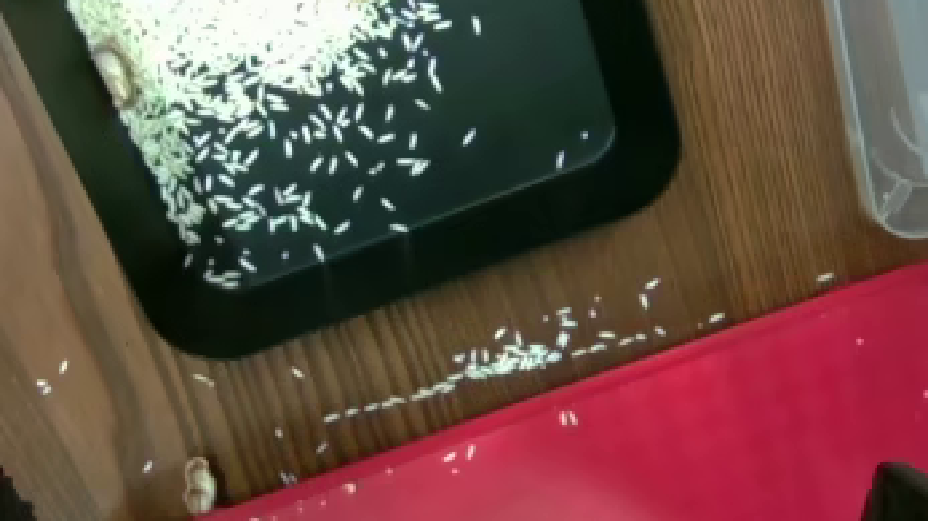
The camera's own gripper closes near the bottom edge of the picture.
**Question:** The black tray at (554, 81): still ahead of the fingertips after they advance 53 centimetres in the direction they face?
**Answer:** No.

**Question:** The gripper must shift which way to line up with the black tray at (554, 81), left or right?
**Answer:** Right.

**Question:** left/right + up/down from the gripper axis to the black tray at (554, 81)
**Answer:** 4.0 centimetres right; 2.8 centimetres down.

